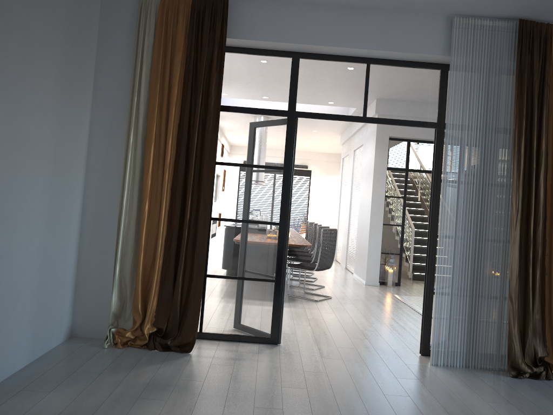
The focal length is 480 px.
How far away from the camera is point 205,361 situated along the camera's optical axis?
3.76 metres

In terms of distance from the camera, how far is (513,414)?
10.4 feet

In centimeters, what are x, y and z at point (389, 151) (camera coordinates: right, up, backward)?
(208, 80, -883)

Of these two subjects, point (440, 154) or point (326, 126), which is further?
point (326, 126)

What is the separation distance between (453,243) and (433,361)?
1.03m

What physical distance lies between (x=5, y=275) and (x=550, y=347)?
4.22m

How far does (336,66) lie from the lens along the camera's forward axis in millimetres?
4454

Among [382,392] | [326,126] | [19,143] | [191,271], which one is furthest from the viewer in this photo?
[326,126]

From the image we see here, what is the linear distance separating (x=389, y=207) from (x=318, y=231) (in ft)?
6.20

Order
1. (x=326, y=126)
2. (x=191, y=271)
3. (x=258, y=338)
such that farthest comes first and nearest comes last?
(x=326, y=126), (x=258, y=338), (x=191, y=271)

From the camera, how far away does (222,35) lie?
414 centimetres

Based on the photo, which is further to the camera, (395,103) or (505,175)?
(395,103)

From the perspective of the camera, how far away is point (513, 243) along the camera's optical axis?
4.01 metres

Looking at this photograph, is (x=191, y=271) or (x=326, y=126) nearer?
(x=191, y=271)

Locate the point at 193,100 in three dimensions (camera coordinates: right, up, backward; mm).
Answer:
(-719, 821, -4152)

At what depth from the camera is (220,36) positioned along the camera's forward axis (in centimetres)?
412

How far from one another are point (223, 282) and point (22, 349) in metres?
1.69

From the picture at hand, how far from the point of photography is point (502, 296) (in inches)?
163

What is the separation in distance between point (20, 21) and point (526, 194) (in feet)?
13.3

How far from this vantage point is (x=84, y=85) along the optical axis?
401 centimetres

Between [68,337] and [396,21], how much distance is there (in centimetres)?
397

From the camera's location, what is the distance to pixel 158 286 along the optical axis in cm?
406

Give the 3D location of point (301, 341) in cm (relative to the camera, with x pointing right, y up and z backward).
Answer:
(23, -139, -455)
